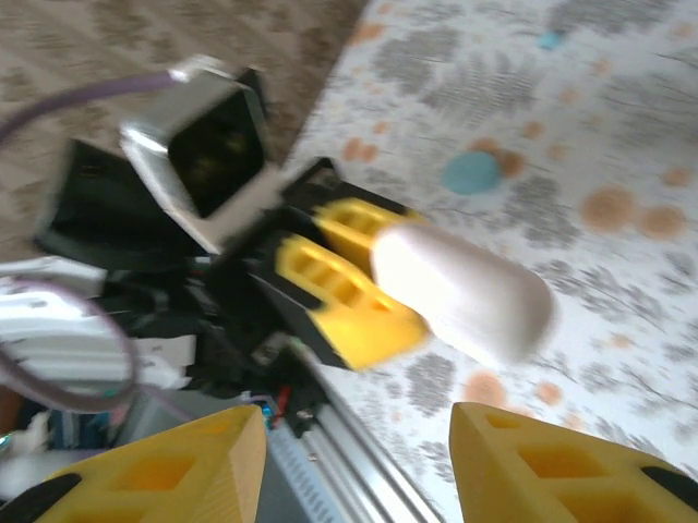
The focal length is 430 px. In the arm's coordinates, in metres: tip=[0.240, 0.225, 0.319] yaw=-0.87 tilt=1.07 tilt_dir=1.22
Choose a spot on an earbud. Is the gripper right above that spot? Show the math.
Earbud: at (483, 304)
Going straight down, the gripper lands at: (644, 440)
Gap right in the image ≈ 0.016 m (as if seen from straight overhead; perspective puts the point's pixel left of the landing spot)
Gap up in the image ≈ 0.033 m
Image right, in the arm's axes = (cos(yaw), sin(yaw)) = (cos(-0.87), sin(-0.87)) = (0.645, -0.764)
Image up, in the arm's axes = (-sin(yaw), cos(yaw)) = (0.764, 0.645)
Move = gap right × image right + gap up × image up = 0.016 × (0.645, -0.764) + 0.033 × (0.764, 0.645) = (0.036, 0.009) m
Target = tip + move = (0.240, 0.225) + (0.036, 0.009) = (0.276, 0.234) m
Length of the move = √(0.036² + 0.009²) = 0.037 m
Lined up (within 0.02 m)? 0.037 ≥ 0.02, so no
